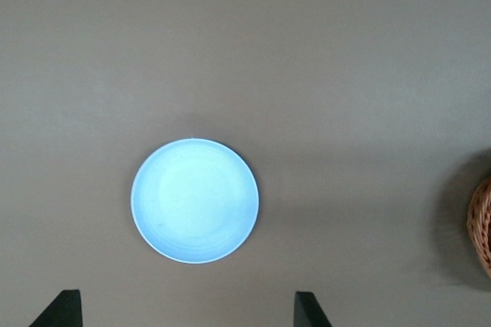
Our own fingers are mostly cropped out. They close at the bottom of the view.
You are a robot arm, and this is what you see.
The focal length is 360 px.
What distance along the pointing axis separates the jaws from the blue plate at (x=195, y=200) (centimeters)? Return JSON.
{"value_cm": 42.5}
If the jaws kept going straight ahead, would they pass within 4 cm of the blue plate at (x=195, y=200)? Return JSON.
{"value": true}
